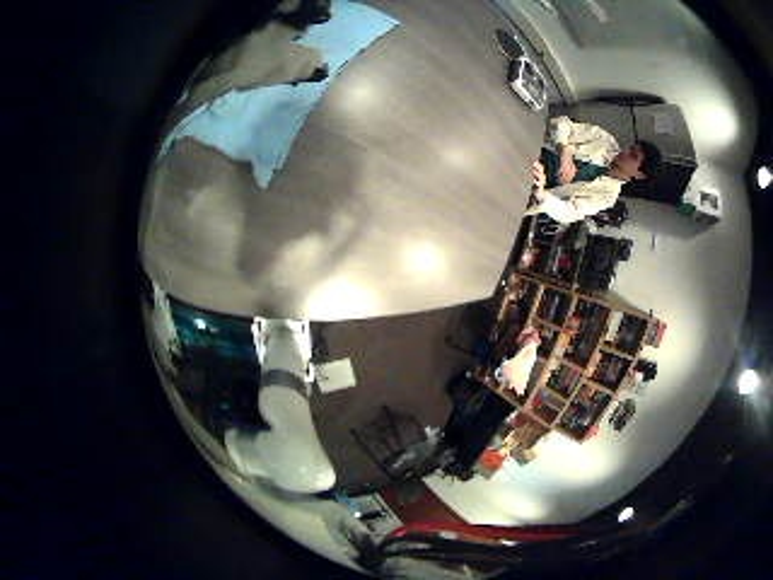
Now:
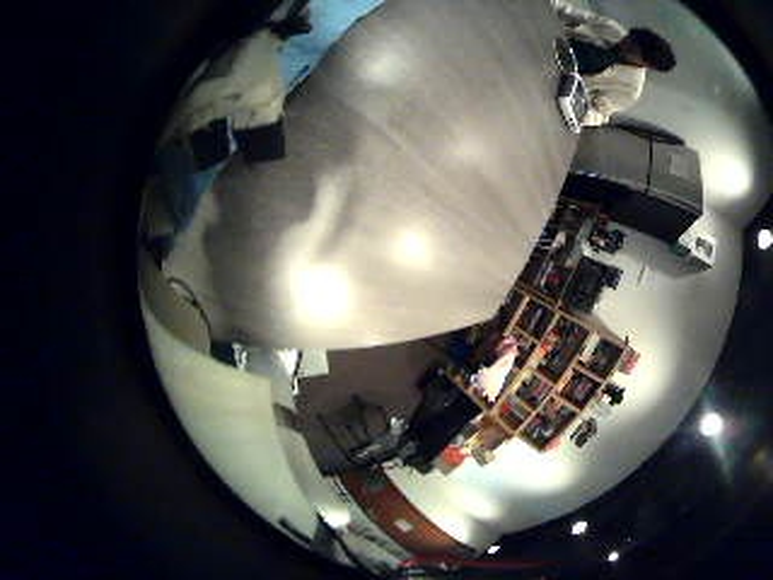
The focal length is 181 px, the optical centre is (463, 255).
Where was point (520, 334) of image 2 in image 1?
[541, 324]
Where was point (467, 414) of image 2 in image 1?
[500, 412]
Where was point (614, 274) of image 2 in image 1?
[625, 246]
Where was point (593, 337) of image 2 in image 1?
[615, 314]
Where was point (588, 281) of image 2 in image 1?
[599, 258]
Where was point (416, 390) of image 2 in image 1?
[446, 396]
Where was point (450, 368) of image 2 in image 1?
[478, 370]
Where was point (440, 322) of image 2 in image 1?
[436, 297]
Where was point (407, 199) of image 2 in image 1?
[382, 187]
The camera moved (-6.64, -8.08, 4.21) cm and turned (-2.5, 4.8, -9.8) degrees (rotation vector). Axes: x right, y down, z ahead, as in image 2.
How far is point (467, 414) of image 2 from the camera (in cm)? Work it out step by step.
In image 1: (500, 412)
Lens distortion: too large to triangulate
Depth by eye ≈ 173.1 cm
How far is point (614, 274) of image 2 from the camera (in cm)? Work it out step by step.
In image 1: (625, 246)
Lens distortion: too large to triangulate
Depth by eye ≈ 136.6 cm
